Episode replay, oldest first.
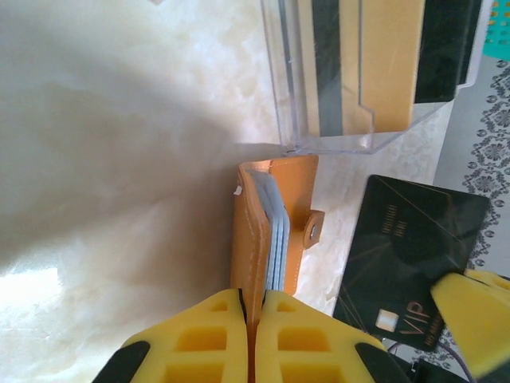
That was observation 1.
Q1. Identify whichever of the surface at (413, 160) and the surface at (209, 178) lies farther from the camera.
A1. surface at (413, 160)

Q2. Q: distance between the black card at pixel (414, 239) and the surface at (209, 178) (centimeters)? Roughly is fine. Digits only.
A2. 10

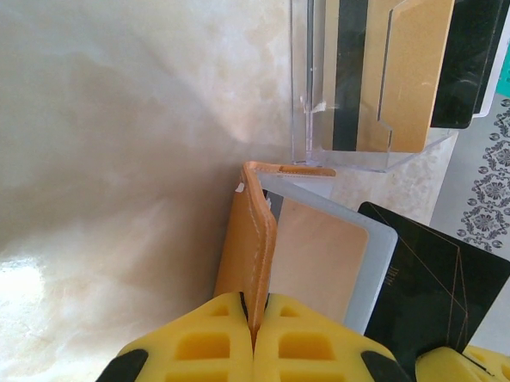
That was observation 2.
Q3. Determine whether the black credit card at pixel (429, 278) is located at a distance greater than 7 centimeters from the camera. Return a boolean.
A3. true

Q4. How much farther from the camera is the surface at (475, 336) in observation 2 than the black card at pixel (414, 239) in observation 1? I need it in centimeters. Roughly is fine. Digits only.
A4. 45

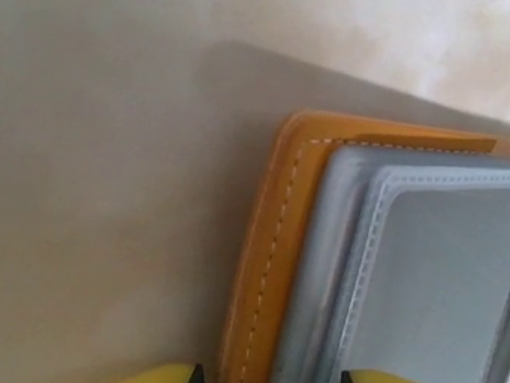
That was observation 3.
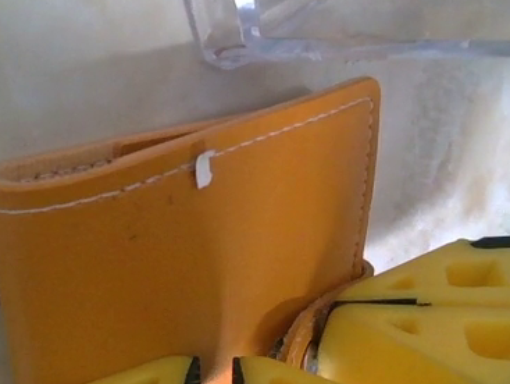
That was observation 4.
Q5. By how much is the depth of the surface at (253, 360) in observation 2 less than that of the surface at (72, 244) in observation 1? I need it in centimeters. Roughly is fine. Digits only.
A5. 4

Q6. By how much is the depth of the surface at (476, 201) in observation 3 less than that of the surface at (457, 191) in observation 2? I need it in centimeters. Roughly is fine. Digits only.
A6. 52

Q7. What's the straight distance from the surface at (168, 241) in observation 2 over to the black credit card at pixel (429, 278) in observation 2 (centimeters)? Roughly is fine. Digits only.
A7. 10

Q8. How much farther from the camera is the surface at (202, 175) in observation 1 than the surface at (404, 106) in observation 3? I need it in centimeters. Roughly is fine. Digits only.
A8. 3

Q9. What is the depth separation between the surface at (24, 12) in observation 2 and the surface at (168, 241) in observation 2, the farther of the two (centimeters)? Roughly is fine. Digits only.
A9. 6

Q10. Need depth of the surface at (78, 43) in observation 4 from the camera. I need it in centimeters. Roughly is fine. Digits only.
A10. 7

